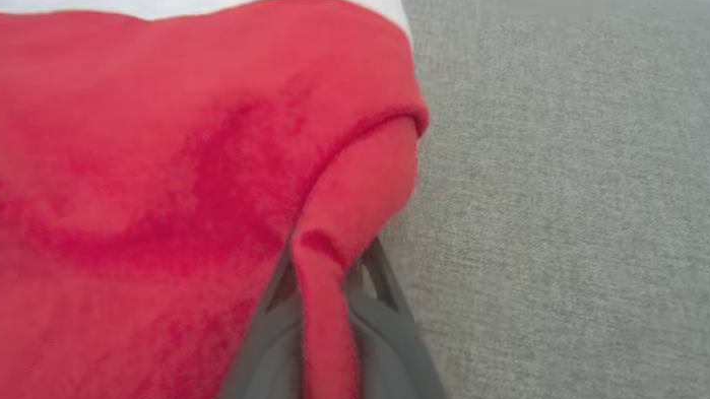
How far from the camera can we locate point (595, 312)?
13.5 centimetres

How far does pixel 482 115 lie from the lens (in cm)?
18.2

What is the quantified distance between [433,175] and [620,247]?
6.1 cm

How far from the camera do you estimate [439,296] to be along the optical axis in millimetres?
137

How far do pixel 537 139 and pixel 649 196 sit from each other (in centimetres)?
4.0

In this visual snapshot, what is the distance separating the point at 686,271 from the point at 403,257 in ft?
0.273

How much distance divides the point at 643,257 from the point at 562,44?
106 mm

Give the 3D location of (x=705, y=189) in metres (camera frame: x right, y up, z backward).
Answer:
(0.116, 0.003, -0.162)

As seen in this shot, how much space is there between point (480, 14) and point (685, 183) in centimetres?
11.3

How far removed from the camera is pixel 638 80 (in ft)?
0.644

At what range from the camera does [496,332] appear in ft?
0.431

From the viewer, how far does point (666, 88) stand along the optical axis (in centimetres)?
19.3

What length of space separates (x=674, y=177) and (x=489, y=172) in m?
0.062

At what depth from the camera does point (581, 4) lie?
0.236m

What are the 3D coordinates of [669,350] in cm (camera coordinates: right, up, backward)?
(8.4, -4.0, -12.9)

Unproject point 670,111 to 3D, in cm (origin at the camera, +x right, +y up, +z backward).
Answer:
(11.8, 3.3, -18.5)

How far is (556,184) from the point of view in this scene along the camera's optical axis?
0.162 metres

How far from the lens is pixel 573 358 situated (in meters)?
0.128
